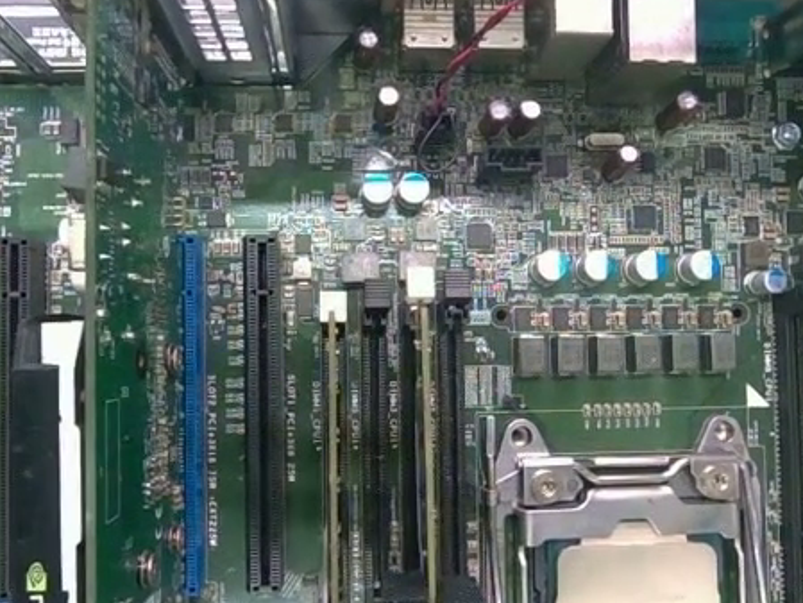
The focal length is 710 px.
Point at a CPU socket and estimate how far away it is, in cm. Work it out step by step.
Position in the image: (628, 586)
Opposite edges: (487, 566), (766, 561)
Size in pixels = √((766 − 487)² + (566 − 561)²) = 279 px
True size ≈ 7.6 cm
Depth = focal length × true size ÷ size in pixels = 710 × 7.6 ÷ 279 = 19.3 cm
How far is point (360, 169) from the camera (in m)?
0.19
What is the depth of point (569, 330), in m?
0.19
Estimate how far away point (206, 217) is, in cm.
18.8
